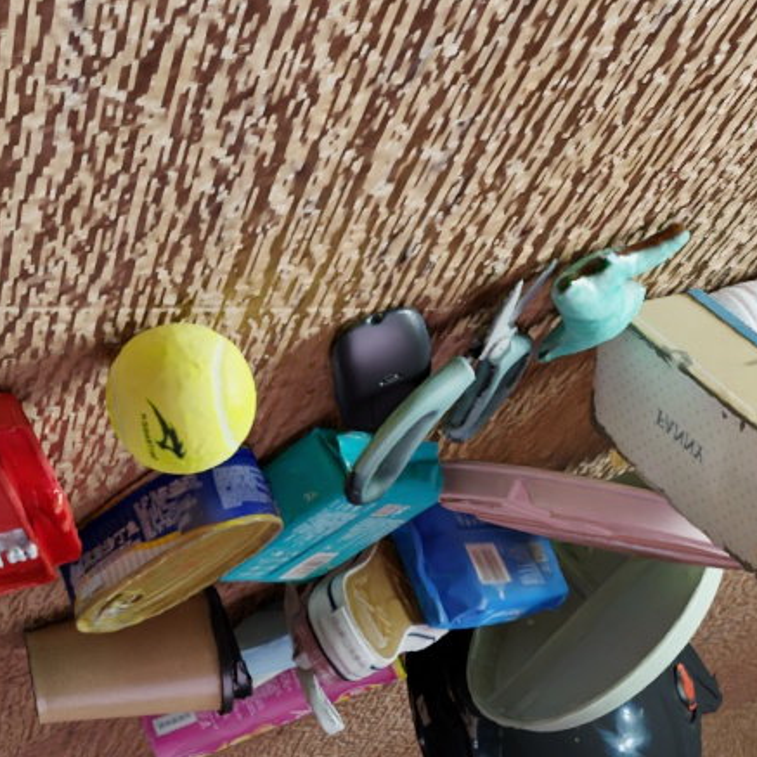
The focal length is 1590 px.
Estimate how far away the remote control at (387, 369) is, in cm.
82.1
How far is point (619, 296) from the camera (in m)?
0.80
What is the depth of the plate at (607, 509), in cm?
98.2
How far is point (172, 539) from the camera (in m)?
0.86
